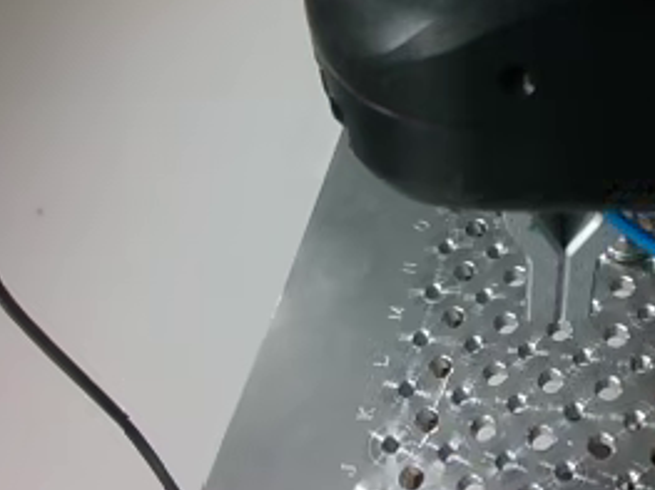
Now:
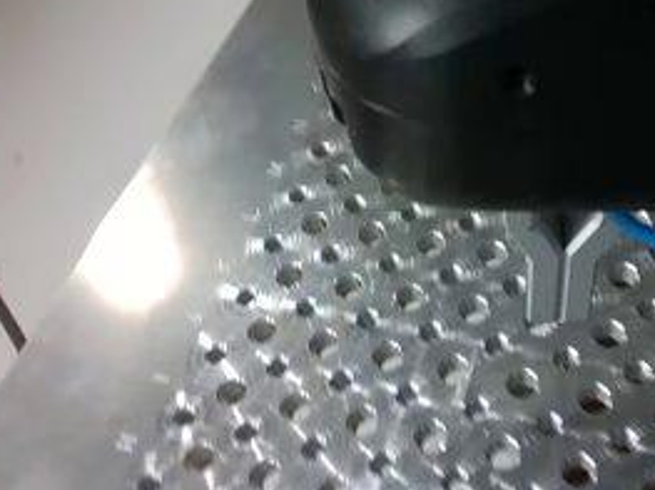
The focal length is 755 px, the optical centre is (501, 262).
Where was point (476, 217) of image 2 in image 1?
[588, 352]
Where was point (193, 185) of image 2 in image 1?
[322, 333]
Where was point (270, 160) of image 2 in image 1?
[389, 304]
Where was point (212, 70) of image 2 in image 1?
[319, 215]
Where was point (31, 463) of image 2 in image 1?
out of view
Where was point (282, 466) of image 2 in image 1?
out of view
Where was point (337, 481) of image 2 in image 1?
out of view
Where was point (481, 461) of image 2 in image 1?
out of view
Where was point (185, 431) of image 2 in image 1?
out of view
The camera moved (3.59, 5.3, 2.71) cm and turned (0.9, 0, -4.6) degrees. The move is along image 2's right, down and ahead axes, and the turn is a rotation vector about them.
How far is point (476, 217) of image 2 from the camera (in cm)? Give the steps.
In image 1: (588, 352)
Lens distortion: small
Corrected for the turn = (588, 352) rotated by (-0.9, 0, 4.6) degrees = (580, 371)
Disparity in y = 371 - 217 = 154 px
Pixels from centre = 371 - 262 = 109 px
Depth = (focal length * move down - pixels from centre * move ahead) / disparity = (755 * 5.3 - 109 * 2.71) / 154 = (4001.5 - 295.39) / 154 = 3706.11 / 154 = 24.1 cm
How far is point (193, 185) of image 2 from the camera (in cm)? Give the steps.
In image 1: (322, 333)
Lens distortion: small
Corrected for the turn = (322, 333) rotated by (-0.9, 0, 4.6) degrees = (316, 330)
Disparity in y = 330 - 185 = 145 px
Pixels from centre = 330 - 262 = 68 px
Depth = (focal length * move down - pixels from centre * move ahead) / disparity = (755 * 5.3 - 68 * 2.71) / 145 = (4001.5 - 184.28) / 145 = 3817.22 / 145 = 26.3 cm
